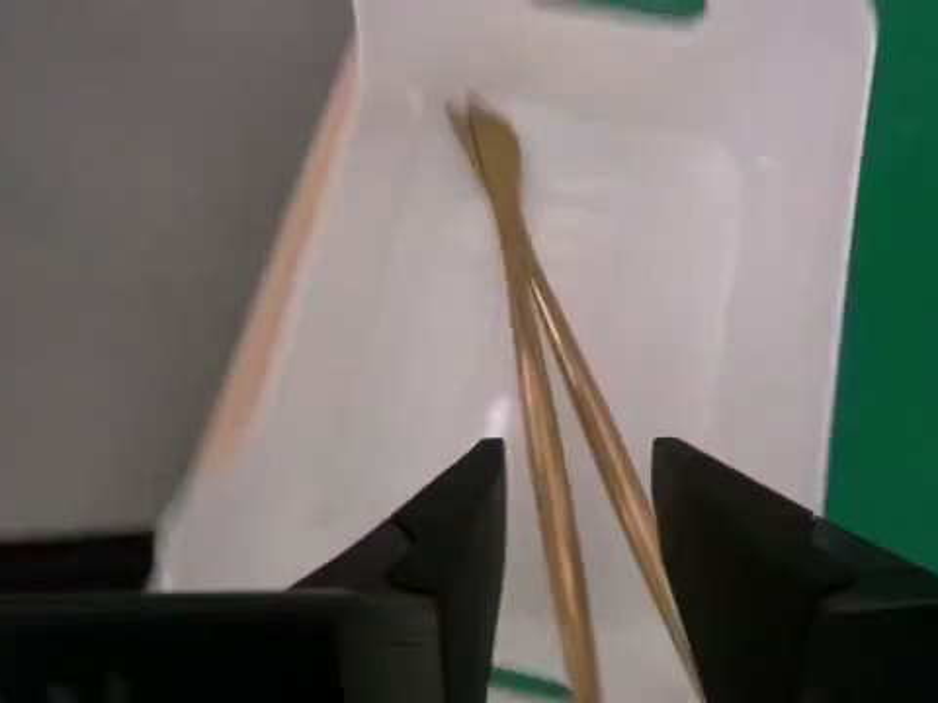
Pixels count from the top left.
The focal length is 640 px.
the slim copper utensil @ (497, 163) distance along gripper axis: 130 mm
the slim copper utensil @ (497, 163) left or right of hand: left
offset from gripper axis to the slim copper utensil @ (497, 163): left by 19 mm, then up by 44 mm
